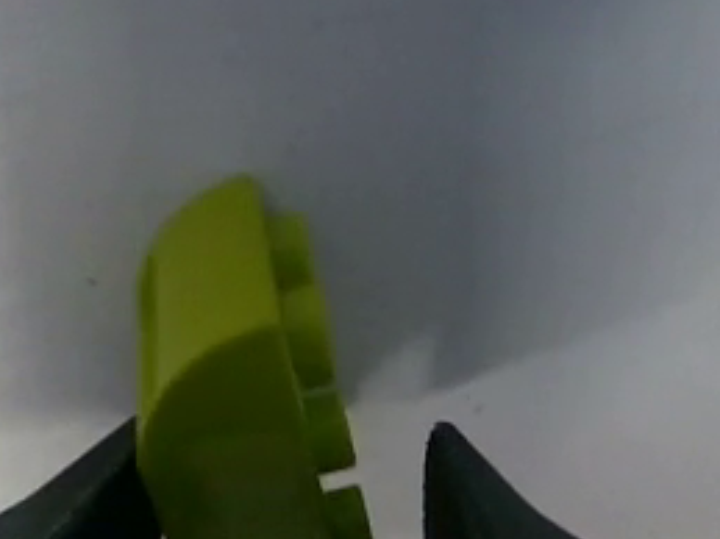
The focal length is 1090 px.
<question>i need the depth for the lime green lego @ column 248, row 415
(in m) Return JSON.</question>
<answer>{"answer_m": 0.114}</answer>
<question>From the camera, how far is point column 337, row 195? (in m) Return JSON.</question>
<answer>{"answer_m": 0.139}</answer>
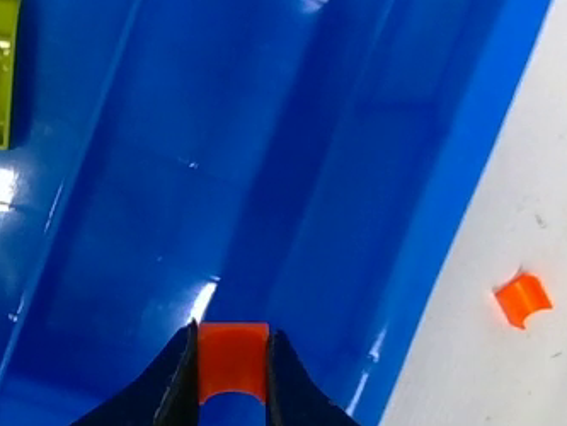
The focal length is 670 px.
<question>i need the depth for point column 504, row 421
(in m) Return JSON.</question>
<answer>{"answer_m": 0.279}</answer>
<question>From the camera, how far is the tray @ column 433, row 157? (in m) Return JSON.</question>
<answer>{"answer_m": 0.172}</answer>
